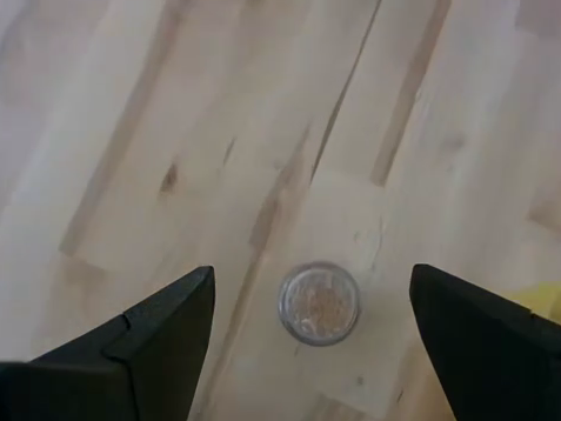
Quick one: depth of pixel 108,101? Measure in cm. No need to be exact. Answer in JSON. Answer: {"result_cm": 25}
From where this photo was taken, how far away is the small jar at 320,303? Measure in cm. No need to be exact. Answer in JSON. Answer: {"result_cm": 17}
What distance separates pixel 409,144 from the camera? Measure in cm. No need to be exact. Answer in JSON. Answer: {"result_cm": 24}
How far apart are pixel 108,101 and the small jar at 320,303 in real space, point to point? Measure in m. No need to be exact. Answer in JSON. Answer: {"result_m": 0.19}
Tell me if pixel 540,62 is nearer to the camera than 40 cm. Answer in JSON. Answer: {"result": true}
